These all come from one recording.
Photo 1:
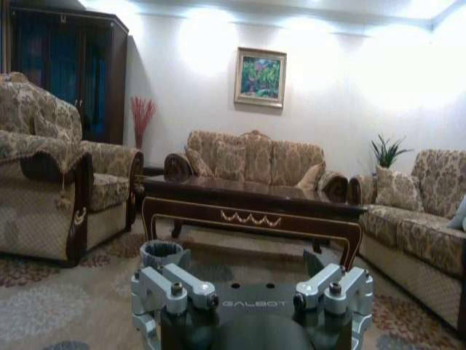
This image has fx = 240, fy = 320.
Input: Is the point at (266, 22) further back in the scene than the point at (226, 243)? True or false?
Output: true
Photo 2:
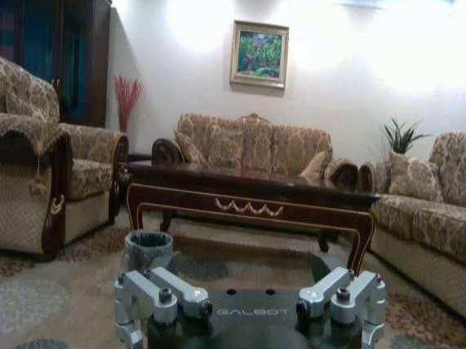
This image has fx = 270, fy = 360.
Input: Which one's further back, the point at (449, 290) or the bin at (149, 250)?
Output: That would be the point at (449, 290).
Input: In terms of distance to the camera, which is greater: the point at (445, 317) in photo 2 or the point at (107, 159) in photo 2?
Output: I'd go with the point at (107, 159) in photo 2.
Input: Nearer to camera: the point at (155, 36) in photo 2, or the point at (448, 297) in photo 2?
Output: The point at (448, 297) in photo 2 is closer.
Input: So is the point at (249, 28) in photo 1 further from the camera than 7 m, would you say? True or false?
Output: false
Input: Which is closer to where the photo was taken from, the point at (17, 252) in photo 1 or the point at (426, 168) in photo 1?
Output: the point at (17, 252) in photo 1
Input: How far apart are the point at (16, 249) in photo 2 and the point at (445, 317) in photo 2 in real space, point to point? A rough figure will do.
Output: I get 2.6 m.
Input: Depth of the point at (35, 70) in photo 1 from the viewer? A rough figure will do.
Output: It's roughly 3.5 m from the lens.
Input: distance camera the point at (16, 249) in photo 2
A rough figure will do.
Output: Maybe 1.6 m.
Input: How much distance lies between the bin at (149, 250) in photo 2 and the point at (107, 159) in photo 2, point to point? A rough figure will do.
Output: My estimate is 1.4 m.
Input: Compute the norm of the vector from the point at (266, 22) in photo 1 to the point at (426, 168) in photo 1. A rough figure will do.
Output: Approximately 2.6 m.
